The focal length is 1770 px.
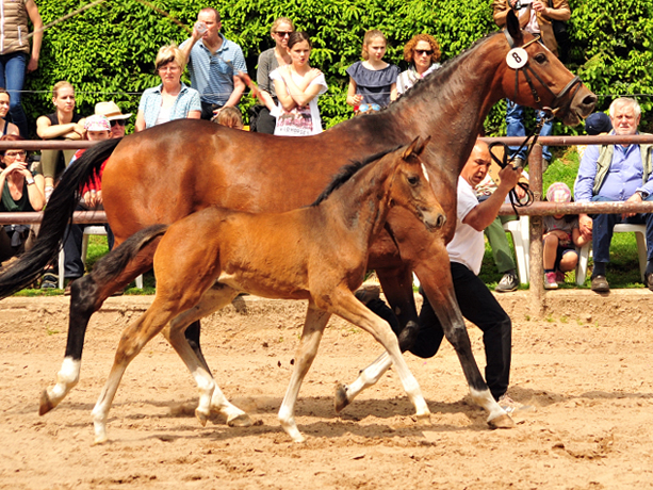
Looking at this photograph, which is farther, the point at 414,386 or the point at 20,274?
the point at 20,274

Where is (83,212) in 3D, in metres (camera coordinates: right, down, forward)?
(-2.06, -0.27, 14.96)

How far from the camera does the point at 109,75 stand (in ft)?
67.3

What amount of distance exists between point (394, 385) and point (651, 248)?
394 centimetres

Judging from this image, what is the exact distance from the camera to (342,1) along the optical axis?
66.9 ft

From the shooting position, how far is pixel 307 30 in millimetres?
20453

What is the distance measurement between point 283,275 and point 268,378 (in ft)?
11.7

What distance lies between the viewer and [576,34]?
809 inches

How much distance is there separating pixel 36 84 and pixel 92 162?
353 inches

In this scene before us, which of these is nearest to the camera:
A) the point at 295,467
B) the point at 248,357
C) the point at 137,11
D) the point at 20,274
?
the point at 295,467

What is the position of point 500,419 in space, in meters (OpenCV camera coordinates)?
(1.00, 1.00, 10.16)

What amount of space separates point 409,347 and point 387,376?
2.17m

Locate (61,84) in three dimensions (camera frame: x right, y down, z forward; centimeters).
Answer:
(-254, -153, 1691)

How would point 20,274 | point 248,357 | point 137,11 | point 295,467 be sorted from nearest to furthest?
point 295,467 < point 20,274 < point 248,357 < point 137,11

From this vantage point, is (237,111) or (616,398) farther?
(237,111)

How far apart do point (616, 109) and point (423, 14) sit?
4.87 metres

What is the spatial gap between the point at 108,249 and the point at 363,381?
28.2 feet

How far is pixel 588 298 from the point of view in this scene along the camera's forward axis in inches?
607

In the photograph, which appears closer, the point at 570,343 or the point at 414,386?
the point at 414,386

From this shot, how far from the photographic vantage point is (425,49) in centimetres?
1711

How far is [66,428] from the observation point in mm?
10119

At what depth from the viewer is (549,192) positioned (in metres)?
16.0

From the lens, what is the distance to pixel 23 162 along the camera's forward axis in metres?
16.0
